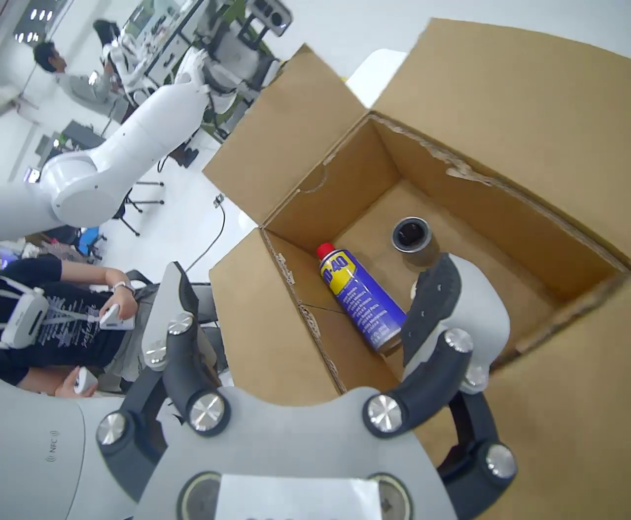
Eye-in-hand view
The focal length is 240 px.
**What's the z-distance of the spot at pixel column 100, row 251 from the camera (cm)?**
approximately 341.4 centimeters

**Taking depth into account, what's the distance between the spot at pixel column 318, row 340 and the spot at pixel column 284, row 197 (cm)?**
approximately 21.5 centimeters

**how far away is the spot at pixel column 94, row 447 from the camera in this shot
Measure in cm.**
approximately 29.7 centimeters

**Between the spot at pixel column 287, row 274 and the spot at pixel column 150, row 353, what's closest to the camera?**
the spot at pixel column 150, row 353

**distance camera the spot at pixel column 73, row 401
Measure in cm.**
approximately 34.3 centimeters

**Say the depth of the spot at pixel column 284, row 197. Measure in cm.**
approximately 36.1 centimeters

